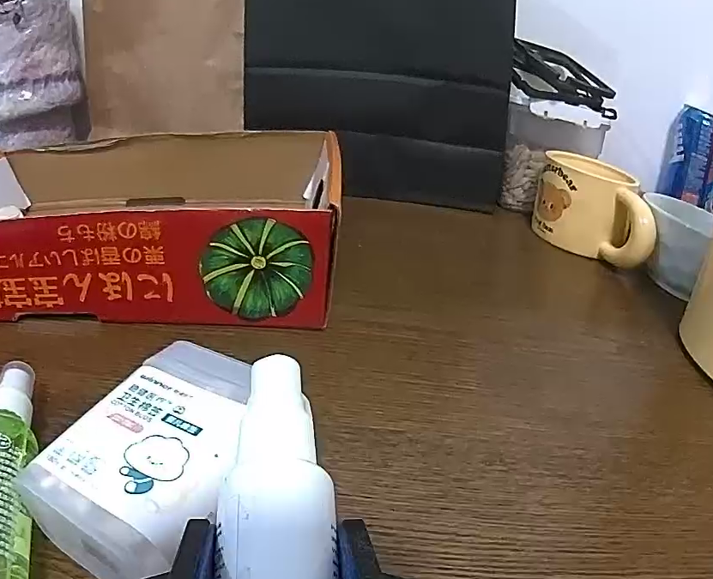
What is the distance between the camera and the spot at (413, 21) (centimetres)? 45.0cm or so.
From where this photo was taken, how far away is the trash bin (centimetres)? I can't find the trash bin in this picture.
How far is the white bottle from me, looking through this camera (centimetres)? 9.4cm, roughly.
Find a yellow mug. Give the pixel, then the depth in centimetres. (593, 210), 42.9cm
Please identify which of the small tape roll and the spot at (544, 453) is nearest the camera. This photo doesn't show any small tape roll.
